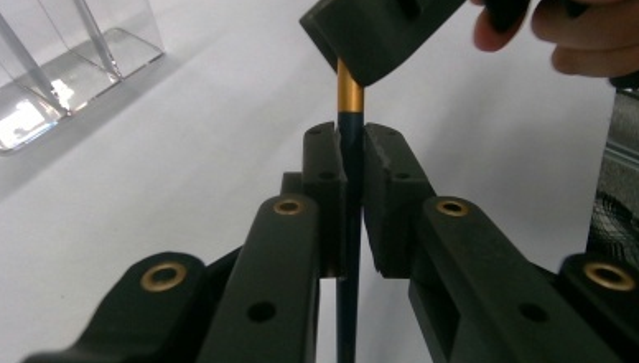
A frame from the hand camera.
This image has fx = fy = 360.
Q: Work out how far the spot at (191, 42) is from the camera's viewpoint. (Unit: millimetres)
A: That's 290 millimetres.
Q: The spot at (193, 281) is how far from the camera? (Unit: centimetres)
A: Close to 6.1 centimetres.
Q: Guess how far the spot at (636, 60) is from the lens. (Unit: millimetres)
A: Approximately 145 millimetres.
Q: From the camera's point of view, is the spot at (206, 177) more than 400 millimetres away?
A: no
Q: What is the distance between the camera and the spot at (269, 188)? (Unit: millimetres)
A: About 211 millimetres.
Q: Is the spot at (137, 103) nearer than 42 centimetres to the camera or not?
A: yes
